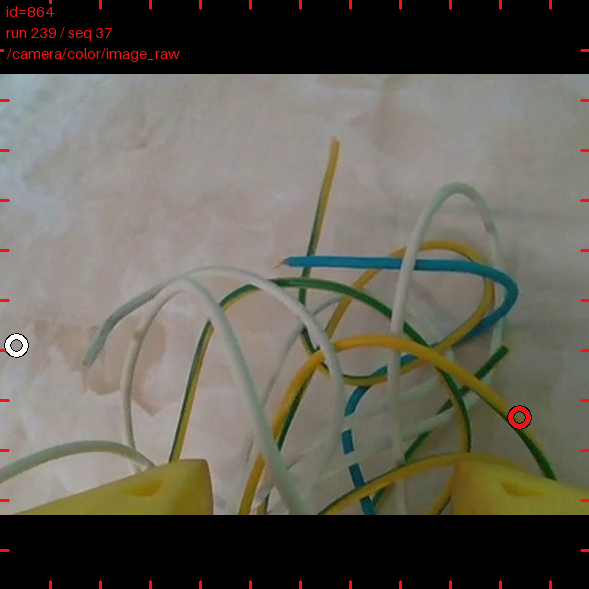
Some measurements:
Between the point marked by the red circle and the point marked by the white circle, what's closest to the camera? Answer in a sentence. Out of the point marked by the red circle and the point marked by the white circle, closest to the camera is the point marked by the red circle.
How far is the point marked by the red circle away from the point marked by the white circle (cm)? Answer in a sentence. The segment joining the point marked by the red circle and the point marked by the white circle has a length of 18.7 centimetres.
